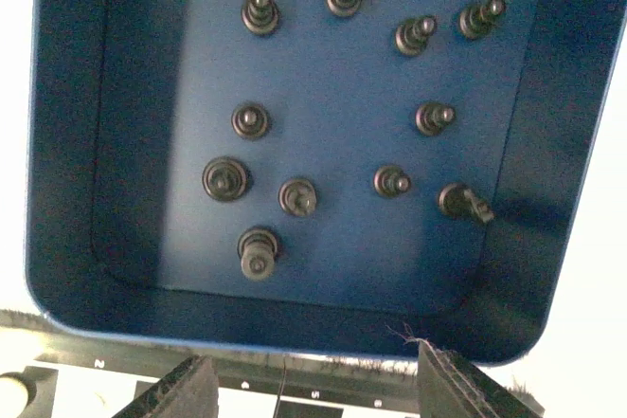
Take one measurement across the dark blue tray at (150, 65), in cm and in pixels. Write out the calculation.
Real span ≈ 18.8 cm
Edge pixels: (31, 162), (581, 182)
Span in the image = √((581 − 31)² + (182 − 162)²) = 550 px
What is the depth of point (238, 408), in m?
0.188
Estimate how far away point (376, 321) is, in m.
0.191
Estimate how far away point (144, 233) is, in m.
0.182
